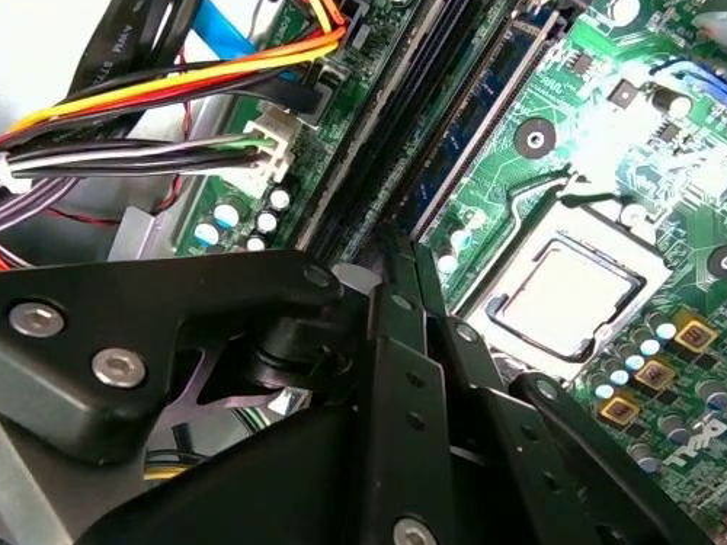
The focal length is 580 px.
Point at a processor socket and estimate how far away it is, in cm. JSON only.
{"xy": [567, 287], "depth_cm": 18.4}
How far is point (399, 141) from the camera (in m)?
0.168
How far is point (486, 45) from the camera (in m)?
0.152
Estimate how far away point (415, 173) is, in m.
0.172
